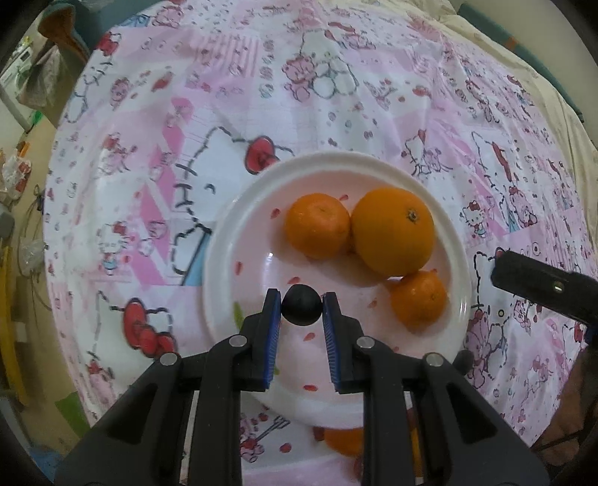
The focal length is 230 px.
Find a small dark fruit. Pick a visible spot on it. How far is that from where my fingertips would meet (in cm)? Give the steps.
Where the fingertips would meet: at (299, 300), depth ≈ 13.1 cm
Small dark fruit: at (302, 308), depth ≈ 11.6 cm
Forward = object depth - fingertip depth = 11.6 - 13.1 = -1.5 cm
Right of the fingertips ≈ 0.1 cm
Down from the fingertips ≈ 0.1 cm
Total distance = sqrt(forward^2 + right^2 + down^2) = sqrt((-1.5)^2 + 0.1^2 + 0.1^2) = 1.5 cm
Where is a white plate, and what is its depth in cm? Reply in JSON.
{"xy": [239, 224], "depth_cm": 14.7}
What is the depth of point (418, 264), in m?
0.139
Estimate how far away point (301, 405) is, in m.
0.114
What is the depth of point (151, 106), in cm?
16.2
